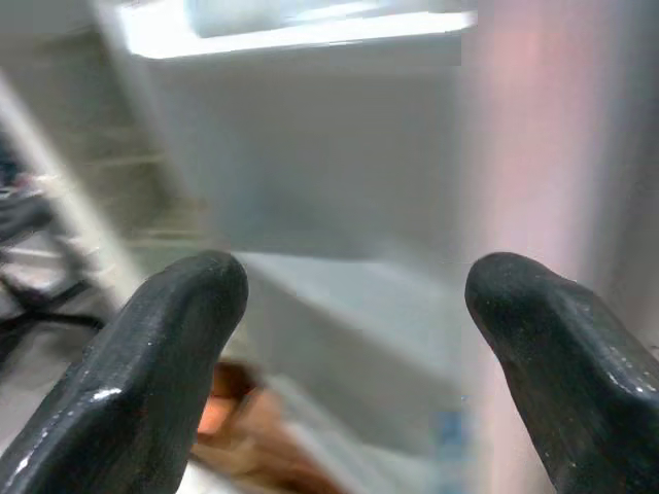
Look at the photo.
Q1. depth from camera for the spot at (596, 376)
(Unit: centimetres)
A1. about 6.0 cm

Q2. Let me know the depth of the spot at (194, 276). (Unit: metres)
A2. about 0.080 m

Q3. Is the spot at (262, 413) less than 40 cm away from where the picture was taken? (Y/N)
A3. N

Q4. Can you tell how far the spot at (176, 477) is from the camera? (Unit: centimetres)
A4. about 7.0 cm

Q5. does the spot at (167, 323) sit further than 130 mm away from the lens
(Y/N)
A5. N

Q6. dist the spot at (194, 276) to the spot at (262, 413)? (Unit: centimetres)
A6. about 80.3 cm

